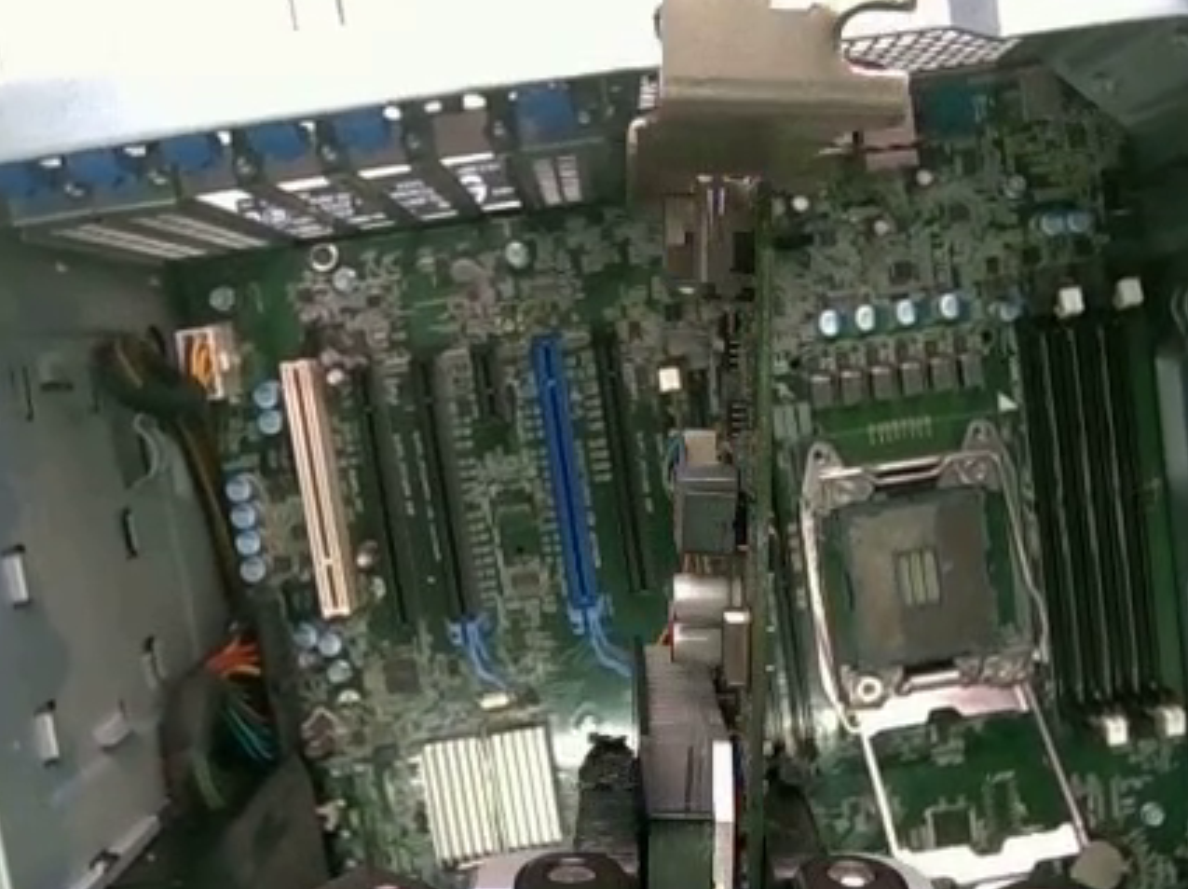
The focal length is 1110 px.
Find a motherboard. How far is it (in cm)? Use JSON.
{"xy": [476, 412], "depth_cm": 37.2}
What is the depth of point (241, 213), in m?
0.294
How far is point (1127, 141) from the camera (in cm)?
37.2
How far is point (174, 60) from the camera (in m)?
0.216
